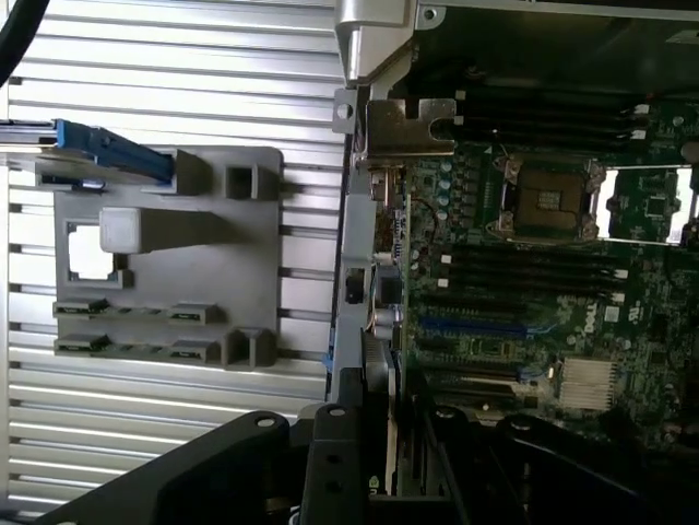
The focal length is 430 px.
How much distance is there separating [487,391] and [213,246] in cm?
28.4

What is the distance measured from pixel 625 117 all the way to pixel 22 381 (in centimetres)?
61.8

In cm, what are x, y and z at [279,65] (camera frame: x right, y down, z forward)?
(-6.4, -18.5, 39.2)

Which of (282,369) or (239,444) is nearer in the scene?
(239,444)

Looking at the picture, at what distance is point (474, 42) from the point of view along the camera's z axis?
10.95 inches

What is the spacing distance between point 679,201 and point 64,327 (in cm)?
54.7

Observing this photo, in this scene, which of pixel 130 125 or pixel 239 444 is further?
pixel 130 125

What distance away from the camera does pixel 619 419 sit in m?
0.381

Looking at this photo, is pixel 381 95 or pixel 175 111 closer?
pixel 381 95

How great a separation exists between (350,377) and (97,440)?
415 millimetres

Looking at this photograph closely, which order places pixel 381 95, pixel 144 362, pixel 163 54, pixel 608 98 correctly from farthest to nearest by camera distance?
pixel 144 362, pixel 163 54, pixel 608 98, pixel 381 95

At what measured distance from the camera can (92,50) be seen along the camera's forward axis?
0.400m

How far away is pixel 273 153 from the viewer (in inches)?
15.55

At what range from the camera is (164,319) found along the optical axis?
39.5 centimetres

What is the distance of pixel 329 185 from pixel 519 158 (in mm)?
168

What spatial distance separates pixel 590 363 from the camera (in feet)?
1.221

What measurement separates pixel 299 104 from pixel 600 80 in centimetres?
24.9

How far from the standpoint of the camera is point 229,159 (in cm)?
39.6

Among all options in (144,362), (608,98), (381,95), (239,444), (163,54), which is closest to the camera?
(239,444)

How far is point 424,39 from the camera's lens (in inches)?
11.09

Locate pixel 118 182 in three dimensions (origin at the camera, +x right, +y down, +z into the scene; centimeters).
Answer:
(-21.4, -7.9, 39.6)

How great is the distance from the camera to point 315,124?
39.5cm

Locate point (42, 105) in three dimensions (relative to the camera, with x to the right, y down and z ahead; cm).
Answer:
(-29.4, -15.5, 40.7)
